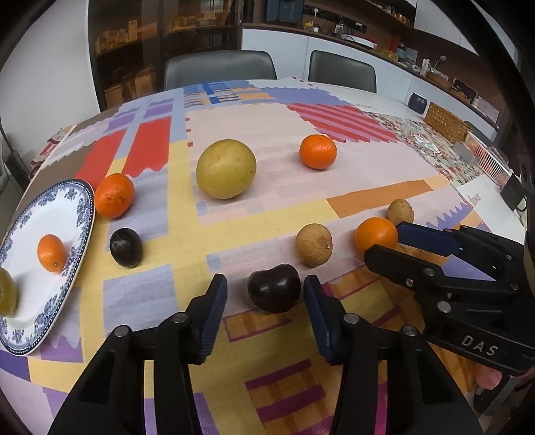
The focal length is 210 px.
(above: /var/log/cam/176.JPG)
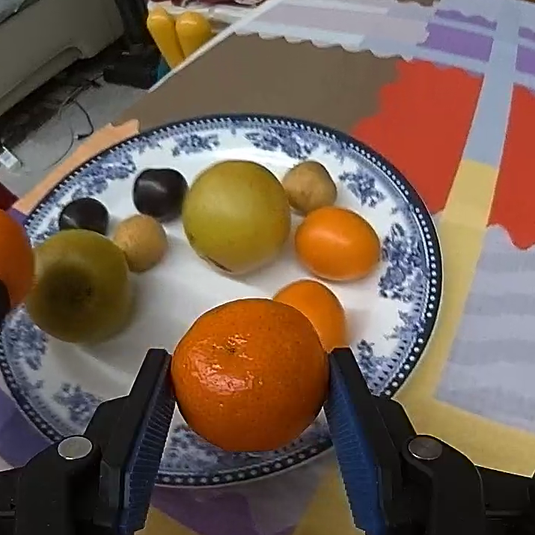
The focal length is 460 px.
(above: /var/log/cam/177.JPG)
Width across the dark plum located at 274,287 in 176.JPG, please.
That'd be about 29 millimetres.
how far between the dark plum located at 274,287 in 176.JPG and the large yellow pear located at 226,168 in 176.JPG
They're about 90 millimetres apart.
